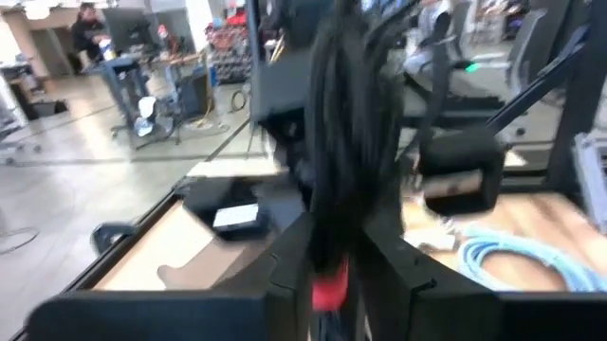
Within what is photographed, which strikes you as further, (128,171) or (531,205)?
(128,171)

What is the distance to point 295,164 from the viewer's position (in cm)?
18.1

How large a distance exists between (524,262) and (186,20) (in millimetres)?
4533

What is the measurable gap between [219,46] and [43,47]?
8.612ft

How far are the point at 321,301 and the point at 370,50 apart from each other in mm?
95

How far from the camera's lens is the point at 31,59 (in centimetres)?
433.2

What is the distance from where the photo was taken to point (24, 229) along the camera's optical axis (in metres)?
2.274

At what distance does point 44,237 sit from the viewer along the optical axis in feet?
7.080

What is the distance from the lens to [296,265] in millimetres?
68

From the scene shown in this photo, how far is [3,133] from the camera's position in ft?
12.347

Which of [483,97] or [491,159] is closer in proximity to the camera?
[491,159]

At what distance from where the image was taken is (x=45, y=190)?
2830 mm

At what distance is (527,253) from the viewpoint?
1.307ft

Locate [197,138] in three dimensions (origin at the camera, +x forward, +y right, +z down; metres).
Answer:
(3.711, -1.312, -0.420)

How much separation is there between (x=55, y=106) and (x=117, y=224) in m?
5.228

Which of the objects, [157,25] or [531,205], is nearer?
[531,205]

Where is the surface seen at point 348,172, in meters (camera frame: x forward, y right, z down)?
(0.094, 0.013, 0.000)
